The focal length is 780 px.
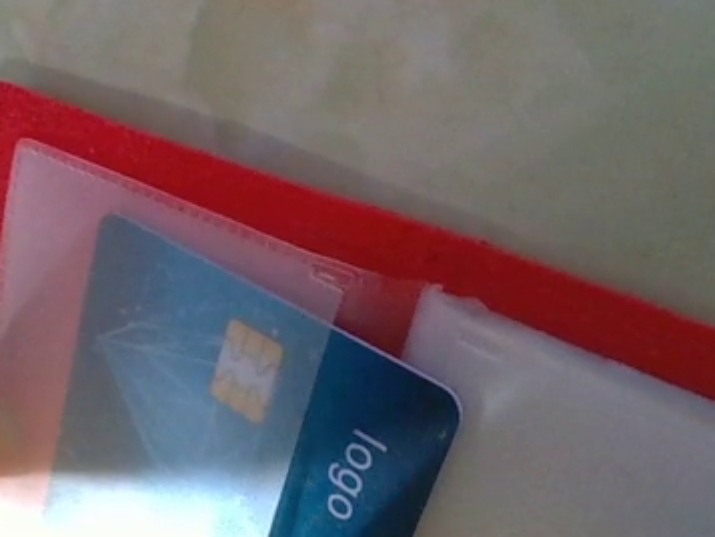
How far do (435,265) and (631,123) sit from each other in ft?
0.078

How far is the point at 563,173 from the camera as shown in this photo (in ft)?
0.269

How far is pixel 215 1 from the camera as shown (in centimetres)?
9.7

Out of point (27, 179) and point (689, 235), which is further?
point (27, 179)

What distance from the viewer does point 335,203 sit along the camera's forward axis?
9.1cm

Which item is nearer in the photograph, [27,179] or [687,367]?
[687,367]

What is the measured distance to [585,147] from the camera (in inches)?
3.18

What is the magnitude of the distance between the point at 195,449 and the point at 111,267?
28mm

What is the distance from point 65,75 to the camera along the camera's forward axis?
110mm

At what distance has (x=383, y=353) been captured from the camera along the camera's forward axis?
0.292 feet

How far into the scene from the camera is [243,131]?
0.321ft

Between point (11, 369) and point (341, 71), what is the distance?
0.236 feet

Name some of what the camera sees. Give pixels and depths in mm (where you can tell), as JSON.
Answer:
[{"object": "clear pocket", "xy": [49, 319]}, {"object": "blue card", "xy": [361, 443], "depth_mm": 91}]

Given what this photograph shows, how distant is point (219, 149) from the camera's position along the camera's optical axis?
0.327ft

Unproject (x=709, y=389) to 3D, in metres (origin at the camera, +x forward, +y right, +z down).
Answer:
(0.077, 0.033, 0.011)

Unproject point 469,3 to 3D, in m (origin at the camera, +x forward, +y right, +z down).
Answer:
(0.084, 0.011, -0.028)
